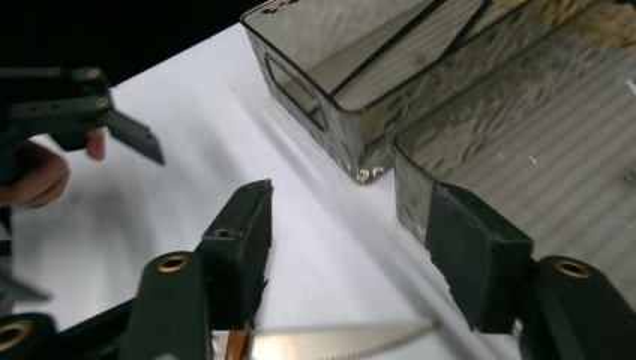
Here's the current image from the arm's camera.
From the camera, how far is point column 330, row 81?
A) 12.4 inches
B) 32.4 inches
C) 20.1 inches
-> A
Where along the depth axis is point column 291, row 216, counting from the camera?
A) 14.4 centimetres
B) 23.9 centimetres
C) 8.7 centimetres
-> B
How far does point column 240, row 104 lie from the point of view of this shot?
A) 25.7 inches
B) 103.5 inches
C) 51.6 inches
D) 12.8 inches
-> D
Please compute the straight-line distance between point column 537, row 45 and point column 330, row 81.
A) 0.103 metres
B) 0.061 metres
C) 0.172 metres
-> C
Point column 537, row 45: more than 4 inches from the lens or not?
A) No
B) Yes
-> B
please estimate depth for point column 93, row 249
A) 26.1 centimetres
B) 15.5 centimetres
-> A
